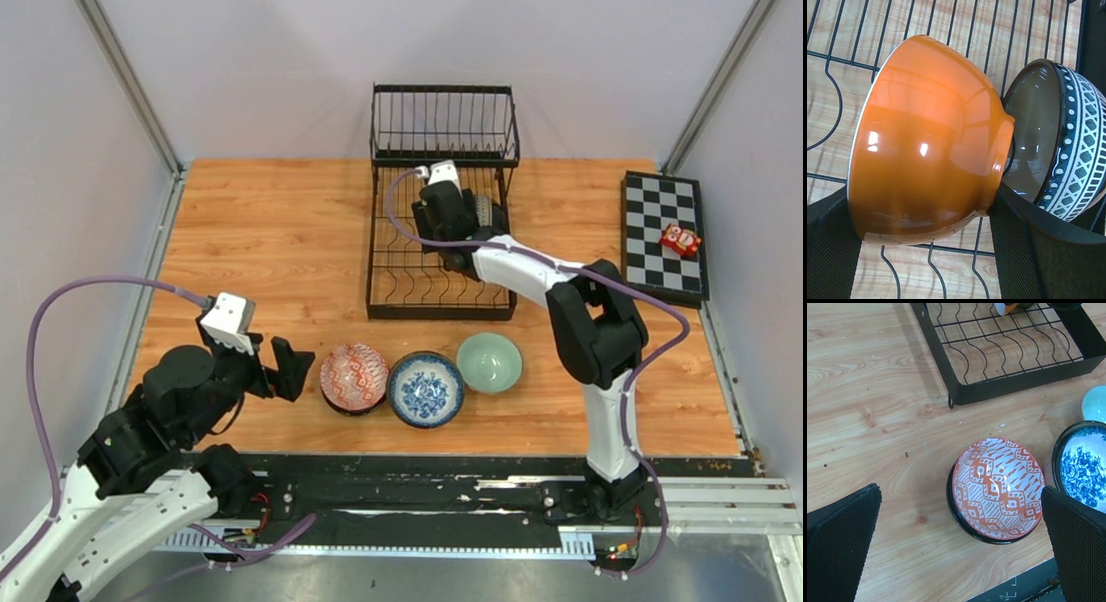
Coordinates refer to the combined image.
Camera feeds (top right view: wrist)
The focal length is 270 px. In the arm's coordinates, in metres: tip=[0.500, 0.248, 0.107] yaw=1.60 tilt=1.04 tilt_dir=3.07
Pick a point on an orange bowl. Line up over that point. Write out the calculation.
Orange bowl: at (927, 137)
Going straight down, the gripper lands at: (928, 182)
Error right in the picture ≈ -0.008 m
Error up in the picture ≈ 0.013 m
Picture right, in the arm's axes = (cos(yaw), sin(yaw)) = (cos(1.60), sin(1.60)) = (-0.029, 1.000)
Picture up, in the arm's axes = (-sin(yaw), cos(yaw)) = (-1.000, -0.029)
Move = error right × picture right + error up × picture up = -0.008 × (-0.029, 1.000) + 0.013 × (-1.000, -0.029) = (-0.013, -0.008) m
Target = tip + move = (0.500, 0.248) + (-0.013, -0.008) = (0.487, 0.240) m
Length of the move = √((-0.013)² + (-0.008)²) = 0.015 m
Already lined up (within 0.02 m)? 0.015 < 0.02, so yes
